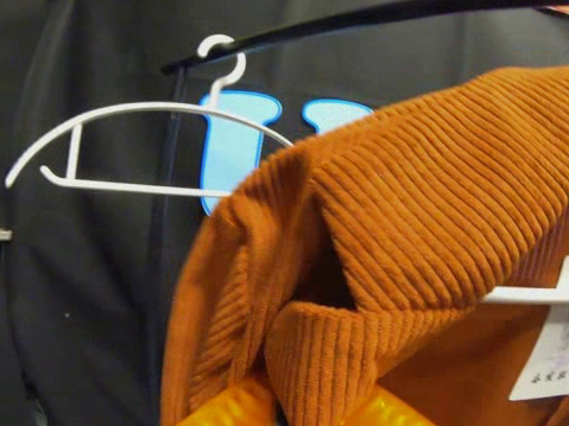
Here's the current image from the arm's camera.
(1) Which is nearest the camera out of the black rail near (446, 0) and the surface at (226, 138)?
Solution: The black rail near (446, 0)
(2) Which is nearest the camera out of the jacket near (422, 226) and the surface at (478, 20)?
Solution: The jacket near (422, 226)
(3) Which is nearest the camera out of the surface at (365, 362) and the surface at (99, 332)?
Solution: The surface at (365, 362)
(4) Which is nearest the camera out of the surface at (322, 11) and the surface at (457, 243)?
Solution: The surface at (457, 243)
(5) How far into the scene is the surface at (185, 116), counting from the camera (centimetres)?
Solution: 70.3 cm
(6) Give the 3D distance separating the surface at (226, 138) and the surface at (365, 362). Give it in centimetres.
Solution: 63.6 cm
